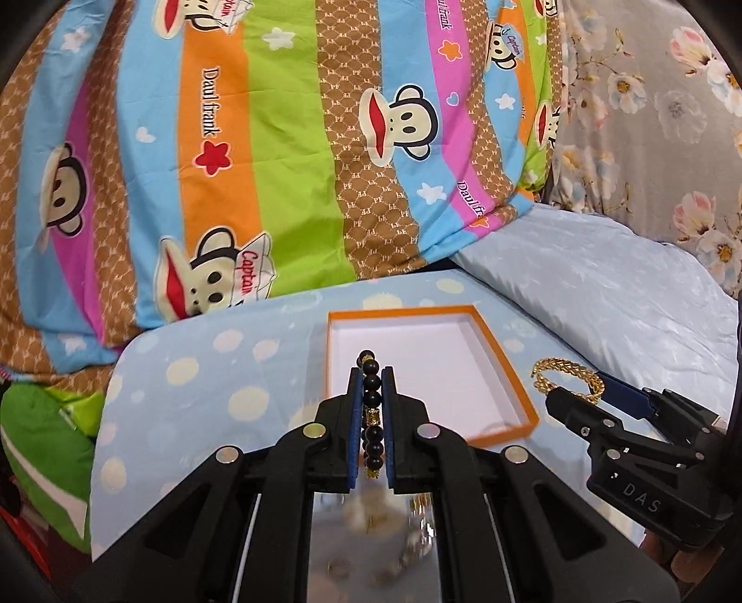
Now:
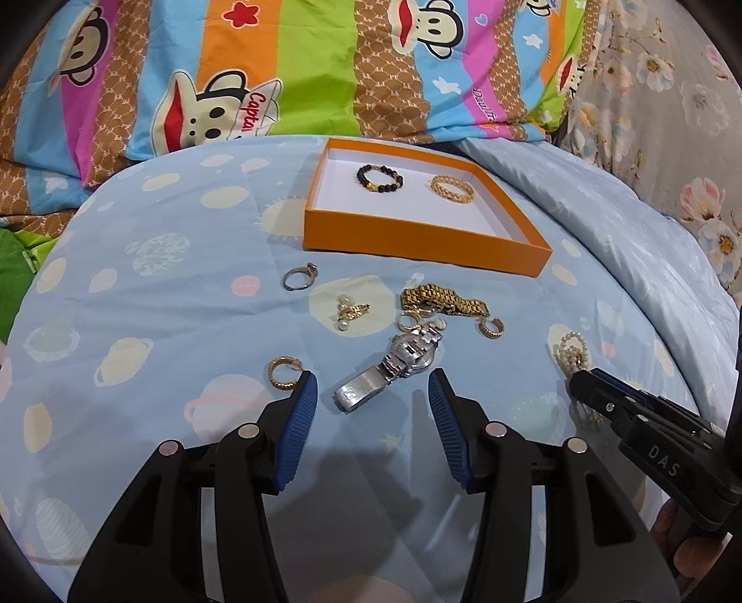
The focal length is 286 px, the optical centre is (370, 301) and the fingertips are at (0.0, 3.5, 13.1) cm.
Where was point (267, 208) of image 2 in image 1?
[290, 417]
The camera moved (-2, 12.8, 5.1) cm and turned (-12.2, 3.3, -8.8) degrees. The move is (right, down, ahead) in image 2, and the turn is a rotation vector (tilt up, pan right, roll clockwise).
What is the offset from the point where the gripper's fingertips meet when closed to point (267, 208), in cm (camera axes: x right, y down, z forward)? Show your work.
Match in image 1: (290, 417)
Lens distortion: too large to triangulate
Depth by eye ~ 23.0 cm
Right of the camera ~ -9.0 cm
Down from the camera ~ -8.2 cm
Offset = (right, down, depth) - fingertips = (-9.0, -8.2, 23.0) - (0.0, 3.5, 13.1) = (-9.0, -11.7, 9.9) cm
Between the fingers? no
